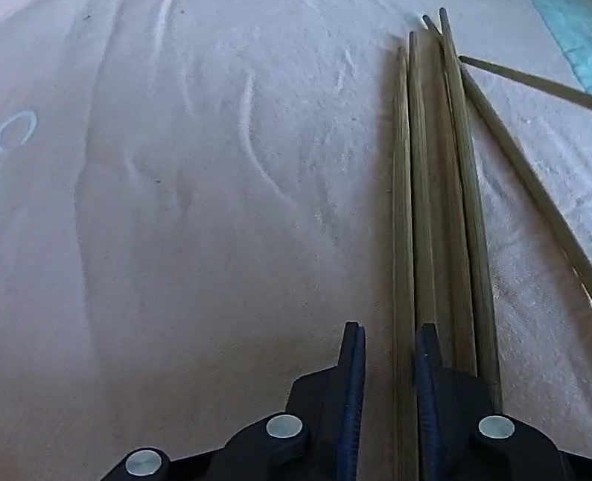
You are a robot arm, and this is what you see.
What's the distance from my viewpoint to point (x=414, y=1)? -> Point (x=414, y=1) sits about 0.271 meters away.
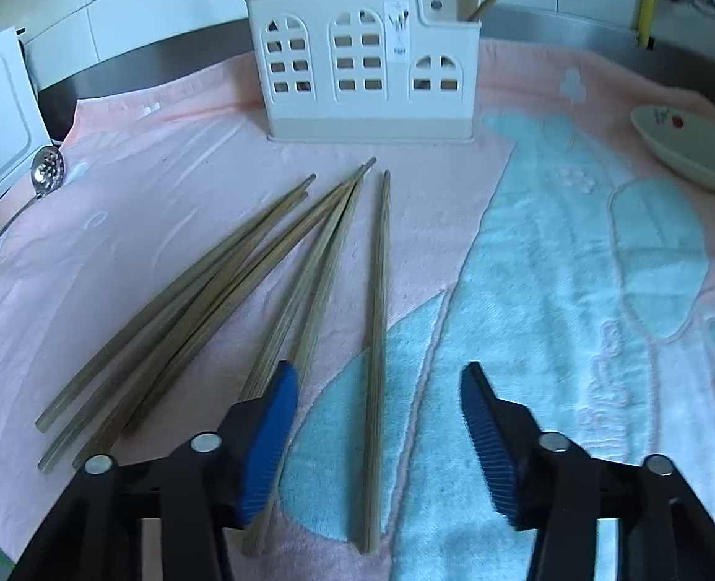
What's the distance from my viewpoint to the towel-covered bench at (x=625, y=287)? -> The towel-covered bench at (x=625, y=287) sits about 0.174 meters away.
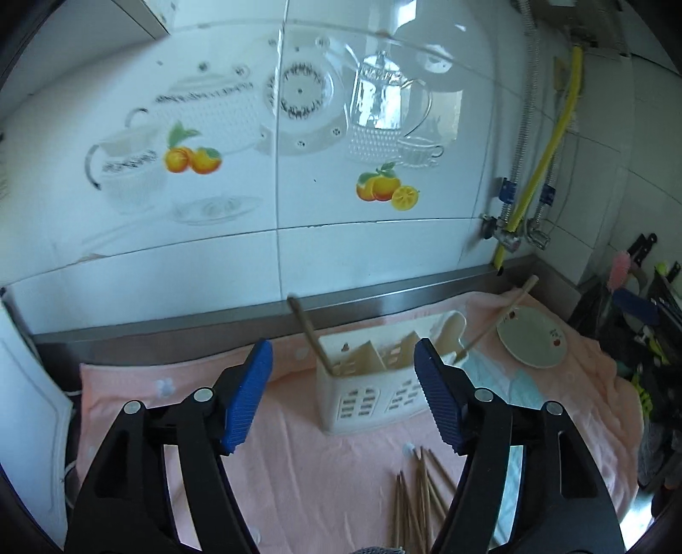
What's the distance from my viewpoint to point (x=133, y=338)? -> Point (x=133, y=338) sits about 0.276 meters away.
